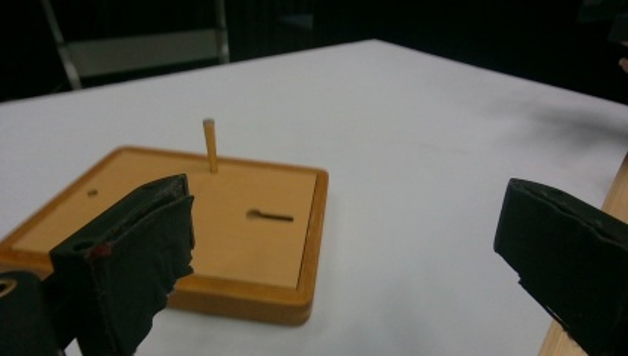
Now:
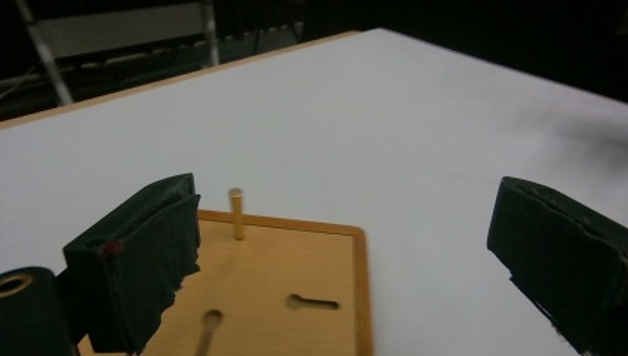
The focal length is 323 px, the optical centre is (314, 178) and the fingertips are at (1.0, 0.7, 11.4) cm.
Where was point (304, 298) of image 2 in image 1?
[263, 214]
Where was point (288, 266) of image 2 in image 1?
[253, 191]
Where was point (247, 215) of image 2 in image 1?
[223, 158]
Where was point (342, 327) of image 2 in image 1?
[294, 233]
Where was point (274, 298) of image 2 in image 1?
[237, 212]
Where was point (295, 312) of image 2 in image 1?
[254, 222]
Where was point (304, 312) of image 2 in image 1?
[262, 222]
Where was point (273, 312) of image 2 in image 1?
[234, 221]
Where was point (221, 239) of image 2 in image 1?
[197, 172]
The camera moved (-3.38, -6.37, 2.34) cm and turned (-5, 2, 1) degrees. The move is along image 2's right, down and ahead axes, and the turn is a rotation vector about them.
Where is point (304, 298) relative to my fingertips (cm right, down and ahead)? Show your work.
Same point in image 1: (263, 214)
Lens distortion: small
Corrected for the turn = (263, 214) rotated by (5, -2, -1) degrees = (252, 187)
Shift in y = 187 − 298 = -111 px
Pixels from centre = 187 − 178 = 9 px
Depth = (focal length × move down − pixels from centre × move ahead) / shift = (323 × (-6.37) − 9 × 2.34) / (-111) = (-2057.51 − 21.06) / (-111) = -2078.57 / (-111) = 18.7 cm
Right of the camera = (x − centre x) × depth / focal length = (304 − 314) × 18.7 / 323 = -0.6 cm
Down from the camera = (y − centre y) × depth / focal length = (298 − 178) × 18.7 / 323 = 6.9 cm
Offset = (right, down, depth) − fingertips = (-0.6, 6.9, 18.7) − (1.0, 0.7, 11.4) = (-1.6, 6.2, 7.3) cm
Between the fingers? no
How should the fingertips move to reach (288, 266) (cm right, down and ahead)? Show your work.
Same point in image 1: (253, 191)
Lens distortion: small
Corrected for the turn = (253, 191) rotated by (5, -2, -1) degrees = (241, 164)
Shift in y = 164 − 266 = -102 px
Pixels from centre = 164 − 178 = -14 px
Depth = (focal length × move down − pixels from centre × move ahead) / shift = (323 × (-6.37) − (-14) × 2.34) / (-102) = (-2057.51 − (-32.76)) / (-102) = -2024.75 / (-102) = 19.9 cm
Right of the camera = (x − centre x) × depth / focal length = (288 − 314) × 19.9 / 323 = -1.6 cm
Down from the camera = (y − centre y) × depth / focal length = (266 − 178) × 19.9 / 323 = 5.4 cm
Offset = (right, down, depth) − fingertips = (-1.6, 5.4, 19.9) − (1.0, 0.7, 11.4) = (-2.6, 4.7, 8.5) cm
Between the fingers? no
